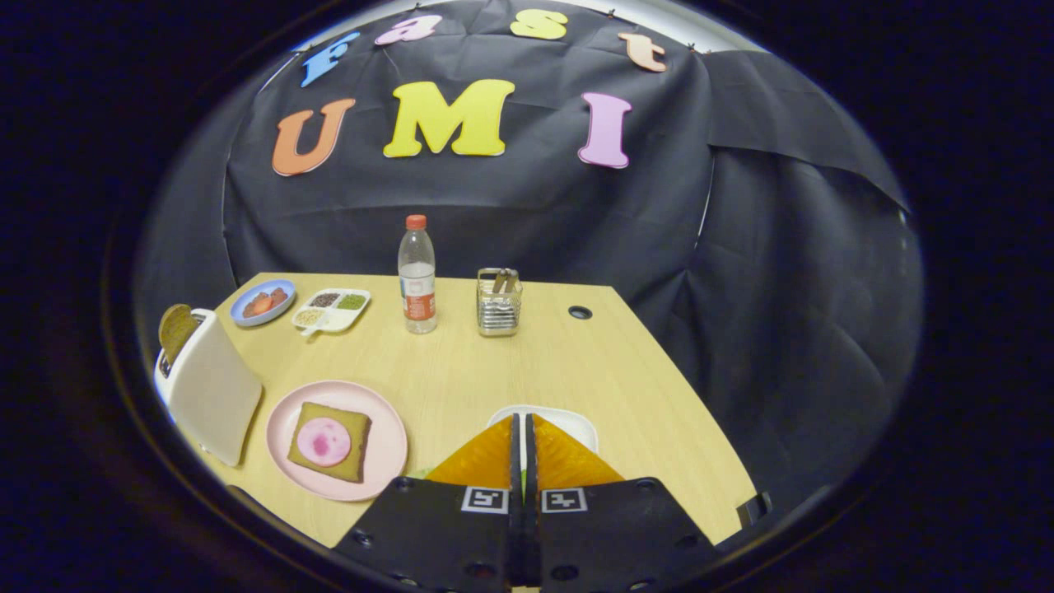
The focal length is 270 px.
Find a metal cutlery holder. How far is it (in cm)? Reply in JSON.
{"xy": [499, 303], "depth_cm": 47.1}
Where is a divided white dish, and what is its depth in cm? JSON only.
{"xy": [331, 310], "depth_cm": 43.6}
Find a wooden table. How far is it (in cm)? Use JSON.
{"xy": [527, 362], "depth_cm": 43.4}
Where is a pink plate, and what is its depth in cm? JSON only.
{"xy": [388, 461], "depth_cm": 21.1}
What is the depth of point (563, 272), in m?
0.868
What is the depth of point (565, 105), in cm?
56.4
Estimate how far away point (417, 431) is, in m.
0.270
